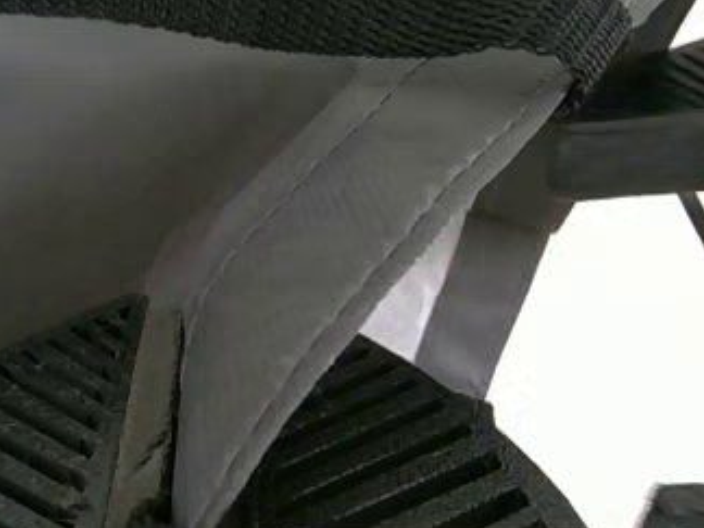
Q: Of the two, pixel (x=557, y=450) and pixel (x=683, y=240), which is closest to the camera?
[A] pixel (x=557, y=450) [B] pixel (x=683, y=240)
A: [A] pixel (x=557, y=450)
Q: Which of pixel (x=570, y=370) or pixel (x=652, y=227) is the shorter distance from the camera?
[A] pixel (x=652, y=227) [B] pixel (x=570, y=370)
A: [B] pixel (x=570, y=370)
Q: What distance separates pixel (x=624, y=390) from the camera?
[A] 61 mm [B] 122 mm [C] 245 mm [D] 492 mm
A: [D] 492 mm
Q: If you measured straight from pixel (x=570, y=370) to pixel (x=652, y=227) with a ruler, what would you get?
[A] 30 mm [B] 130 mm [C] 63 mm [D] 15 mm
A: [B] 130 mm
Q: How far is it from pixel (x=683, y=240) over to pixel (x=557, y=450)?
[A] 868 mm [B] 402 mm [C] 186 mm
A: [C] 186 mm
